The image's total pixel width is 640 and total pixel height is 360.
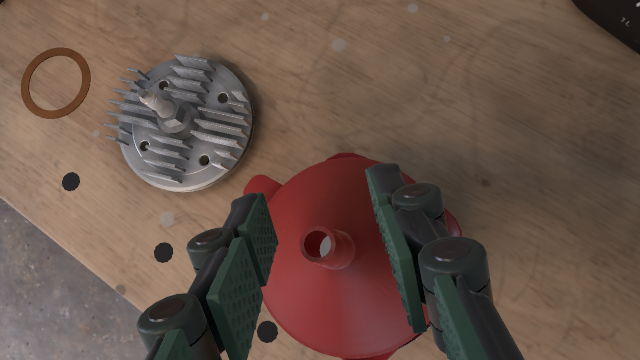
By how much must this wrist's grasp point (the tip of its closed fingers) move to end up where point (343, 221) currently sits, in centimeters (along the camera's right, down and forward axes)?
(1.1, 0.1, 4.2)

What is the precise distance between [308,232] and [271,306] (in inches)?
4.96

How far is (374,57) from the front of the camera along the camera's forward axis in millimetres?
430

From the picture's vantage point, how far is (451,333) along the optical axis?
89 mm

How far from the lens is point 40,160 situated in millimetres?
455

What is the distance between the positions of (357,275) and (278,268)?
5.3 cm

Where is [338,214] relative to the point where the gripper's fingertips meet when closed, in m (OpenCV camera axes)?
(0.009, -0.002, 0.048)

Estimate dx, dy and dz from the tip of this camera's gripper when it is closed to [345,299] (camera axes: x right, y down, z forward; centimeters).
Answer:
(1.2, 3.8, 4.8)

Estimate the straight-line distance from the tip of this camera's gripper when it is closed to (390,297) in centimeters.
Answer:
7.8

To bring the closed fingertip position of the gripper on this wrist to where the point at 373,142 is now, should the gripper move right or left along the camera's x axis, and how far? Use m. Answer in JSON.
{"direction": "right", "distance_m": 0.048}

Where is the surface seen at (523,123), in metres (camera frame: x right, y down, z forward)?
(0.178, -0.049, 0.402)

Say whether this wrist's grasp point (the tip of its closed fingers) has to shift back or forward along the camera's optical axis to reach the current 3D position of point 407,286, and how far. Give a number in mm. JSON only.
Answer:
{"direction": "back", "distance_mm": 53}

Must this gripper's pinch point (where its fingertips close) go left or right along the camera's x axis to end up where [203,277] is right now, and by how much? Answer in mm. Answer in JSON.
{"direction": "left", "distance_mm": 33}

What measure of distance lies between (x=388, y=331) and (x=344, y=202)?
7.4 cm

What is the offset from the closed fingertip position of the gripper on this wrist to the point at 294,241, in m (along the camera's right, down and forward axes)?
(-0.013, 0.012, 0.058)

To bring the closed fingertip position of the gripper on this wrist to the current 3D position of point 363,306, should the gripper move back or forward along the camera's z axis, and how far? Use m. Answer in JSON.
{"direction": "forward", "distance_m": 0.053}

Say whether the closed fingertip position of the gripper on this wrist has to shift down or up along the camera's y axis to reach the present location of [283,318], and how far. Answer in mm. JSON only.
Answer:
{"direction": "down", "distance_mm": 60}

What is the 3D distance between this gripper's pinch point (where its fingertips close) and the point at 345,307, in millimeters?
69

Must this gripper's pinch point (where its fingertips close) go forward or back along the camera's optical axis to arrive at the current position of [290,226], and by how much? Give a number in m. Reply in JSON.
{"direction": "forward", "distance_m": 0.068}

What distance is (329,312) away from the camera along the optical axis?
22.8cm
